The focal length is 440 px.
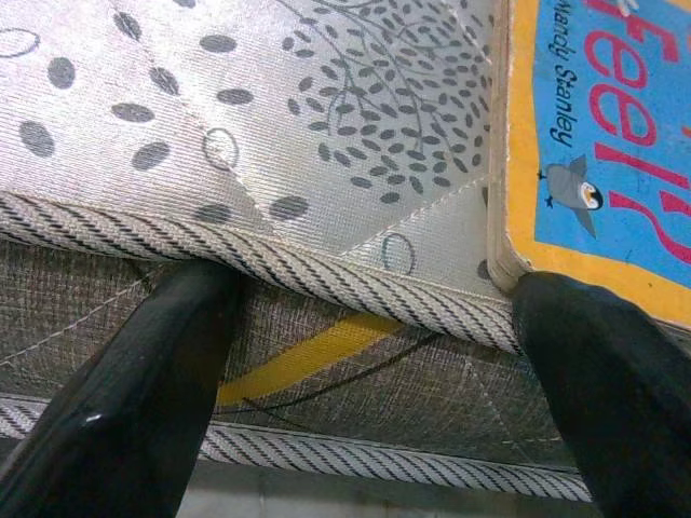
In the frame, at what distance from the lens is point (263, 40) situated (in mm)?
112

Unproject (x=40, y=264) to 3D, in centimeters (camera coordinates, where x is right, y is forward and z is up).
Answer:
(-6.1, 8.7, -0.1)

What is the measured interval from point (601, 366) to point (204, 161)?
0.085 m

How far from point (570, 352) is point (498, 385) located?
39mm

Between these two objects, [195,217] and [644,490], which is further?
[195,217]

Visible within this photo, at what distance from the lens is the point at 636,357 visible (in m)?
0.064

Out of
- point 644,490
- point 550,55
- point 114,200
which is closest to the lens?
point 644,490

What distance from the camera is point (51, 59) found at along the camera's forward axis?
0.094 m

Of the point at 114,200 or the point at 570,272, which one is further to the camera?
the point at 570,272

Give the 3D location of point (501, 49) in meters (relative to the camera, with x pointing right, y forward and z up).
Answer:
(0.048, 0.137, 0.066)

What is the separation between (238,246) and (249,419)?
0.055 meters

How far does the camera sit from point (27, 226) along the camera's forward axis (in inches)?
3.04

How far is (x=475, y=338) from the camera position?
3.92 inches

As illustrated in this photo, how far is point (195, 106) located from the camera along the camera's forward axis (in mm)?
100

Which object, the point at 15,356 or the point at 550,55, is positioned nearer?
the point at 15,356

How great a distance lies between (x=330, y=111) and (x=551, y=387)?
81mm

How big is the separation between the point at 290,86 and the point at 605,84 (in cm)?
10.3

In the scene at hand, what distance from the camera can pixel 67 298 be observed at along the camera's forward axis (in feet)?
0.303

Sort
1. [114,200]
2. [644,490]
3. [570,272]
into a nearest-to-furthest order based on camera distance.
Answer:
[644,490], [114,200], [570,272]

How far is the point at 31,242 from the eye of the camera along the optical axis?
0.081m

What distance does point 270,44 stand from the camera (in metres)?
0.112

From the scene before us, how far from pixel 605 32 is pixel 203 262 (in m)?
0.156

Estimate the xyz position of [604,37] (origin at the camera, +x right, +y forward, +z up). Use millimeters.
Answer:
(88, 149, 76)
